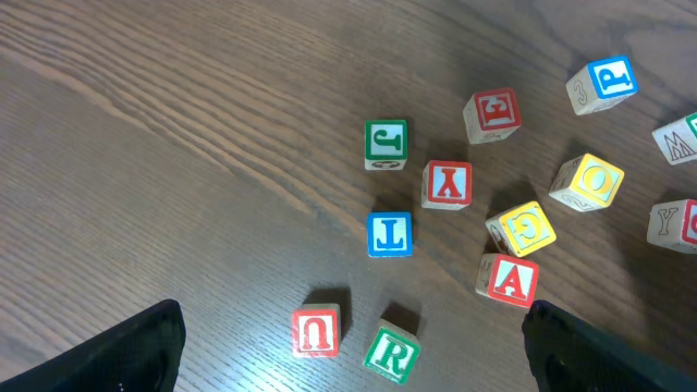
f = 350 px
How far are the surface at (119,352) and the surface at (677,126) from each other?
34.6 centimeters.
Looking at this photo, is the surface at (119,352) or the surface at (466,217) farther from where the picture was taken?
The surface at (466,217).
In this picture, how far from the camera is the surface at (216,206)?
28.1 centimeters.
What's the camera's distance to the surface at (269,344)?
26.3 centimeters.
What's the camera depth reading for the surface at (462,343)?
25.7 centimeters.
the depth at the surface at (101,328)?
27.0 centimeters.
Length of the straight line joining the surface at (216,206) and the surface at (466,217)?
19.6 centimeters.
